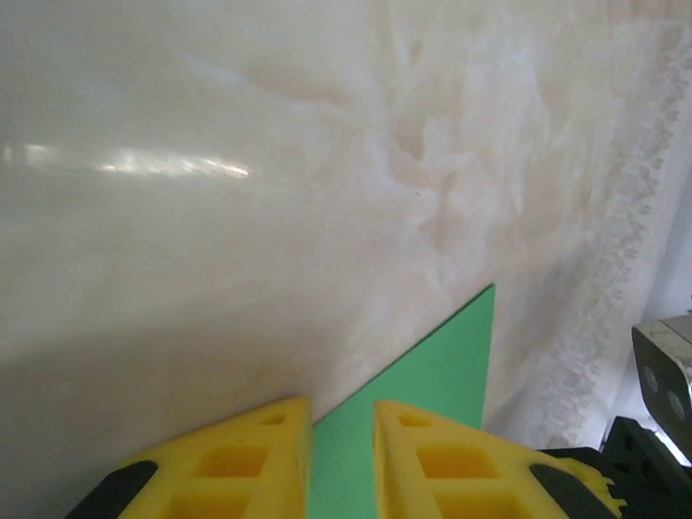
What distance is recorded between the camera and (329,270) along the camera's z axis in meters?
0.089

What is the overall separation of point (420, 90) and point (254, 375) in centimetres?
6.9

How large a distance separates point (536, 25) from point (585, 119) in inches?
2.74

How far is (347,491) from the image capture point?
118 mm

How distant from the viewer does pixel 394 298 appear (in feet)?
0.359

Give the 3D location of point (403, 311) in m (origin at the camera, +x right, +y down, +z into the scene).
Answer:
(0.015, 0.014, 0.114)

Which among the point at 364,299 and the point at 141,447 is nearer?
the point at 141,447

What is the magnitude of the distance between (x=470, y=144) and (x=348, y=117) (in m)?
0.049

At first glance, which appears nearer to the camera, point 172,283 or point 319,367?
point 172,283

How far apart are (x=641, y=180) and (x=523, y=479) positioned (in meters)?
0.308

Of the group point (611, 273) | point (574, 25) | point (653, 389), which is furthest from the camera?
point (611, 273)

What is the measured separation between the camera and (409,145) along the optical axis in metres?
0.097

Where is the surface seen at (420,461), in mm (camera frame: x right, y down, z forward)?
(12, 33, 70)

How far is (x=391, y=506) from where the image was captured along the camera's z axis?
0.070 meters

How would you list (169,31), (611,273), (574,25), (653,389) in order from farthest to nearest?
(611,273)
(653,389)
(574,25)
(169,31)

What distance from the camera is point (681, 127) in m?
0.361

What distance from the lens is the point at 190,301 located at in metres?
0.067

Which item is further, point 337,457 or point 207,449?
point 337,457

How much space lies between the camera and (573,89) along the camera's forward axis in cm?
16.0

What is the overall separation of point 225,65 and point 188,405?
0.055m

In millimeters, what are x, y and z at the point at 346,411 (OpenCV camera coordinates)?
(0, 38, 107)

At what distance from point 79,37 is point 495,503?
0.079 m

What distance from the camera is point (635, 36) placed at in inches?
7.82
